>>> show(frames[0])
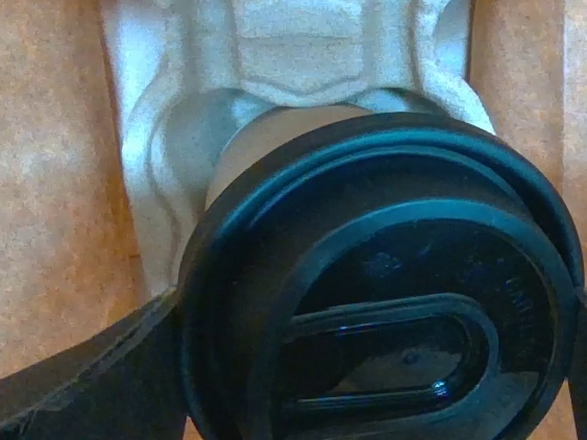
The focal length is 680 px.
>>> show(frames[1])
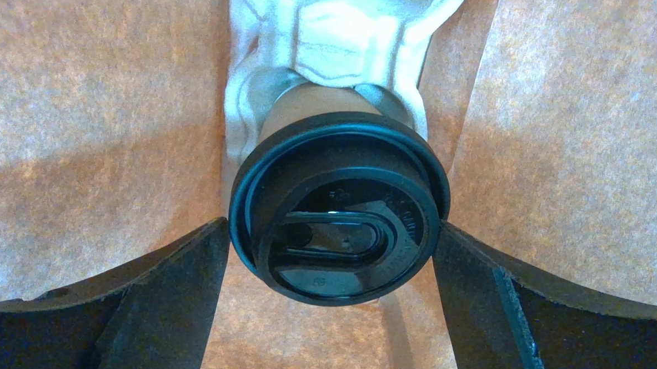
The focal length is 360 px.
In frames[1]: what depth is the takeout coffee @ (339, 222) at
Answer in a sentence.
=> The photo places the takeout coffee @ (339, 222) at a depth of 5.1 inches.
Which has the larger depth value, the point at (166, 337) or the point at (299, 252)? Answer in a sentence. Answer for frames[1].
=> Of the point at (166, 337) and the point at (299, 252), the one farther from the camera is the point at (299, 252).
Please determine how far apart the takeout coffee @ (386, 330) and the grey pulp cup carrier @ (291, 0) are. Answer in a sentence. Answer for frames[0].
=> A straight line from the takeout coffee @ (386, 330) to the grey pulp cup carrier @ (291, 0) would be 4.6 inches long.
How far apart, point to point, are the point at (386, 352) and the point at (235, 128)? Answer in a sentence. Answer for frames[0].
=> The point at (386, 352) and the point at (235, 128) are 4.9 inches apart.
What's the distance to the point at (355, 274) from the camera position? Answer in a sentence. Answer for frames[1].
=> Measured from the camera, the point at (355, 274) is 5.6 inches away.
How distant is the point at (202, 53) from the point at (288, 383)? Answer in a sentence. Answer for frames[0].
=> A string stretched from the point at (288, 383) to the point at (202, 53) would measure 5.0 inches.
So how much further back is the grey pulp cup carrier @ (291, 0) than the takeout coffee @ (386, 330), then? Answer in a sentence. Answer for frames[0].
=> Compared with the takeout coffee @ (386, 330), the grey pulp cup carrier @ (291, 0) is farther from the lens by 3.1 inches.
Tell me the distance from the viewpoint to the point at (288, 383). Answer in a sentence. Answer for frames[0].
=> The distance from the camera to the point at (288, 383) is 4.9 inches.
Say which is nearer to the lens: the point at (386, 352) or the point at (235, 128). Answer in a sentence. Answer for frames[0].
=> Between the point at (386, 352) and the point at (235, 128), the one that comes first in depth is the point at (386, 352).
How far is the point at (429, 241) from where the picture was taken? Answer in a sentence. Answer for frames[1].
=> The point at (429, 241) lies at roughly 5.4 inches from the camera.
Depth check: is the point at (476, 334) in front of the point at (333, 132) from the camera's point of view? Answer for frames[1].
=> Yes.
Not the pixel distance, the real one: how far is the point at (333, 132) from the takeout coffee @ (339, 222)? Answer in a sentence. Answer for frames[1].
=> The Euclidean distance from the point at (333, 132) to the takeout coffee @ (339, 222) measures 1.3 inches.
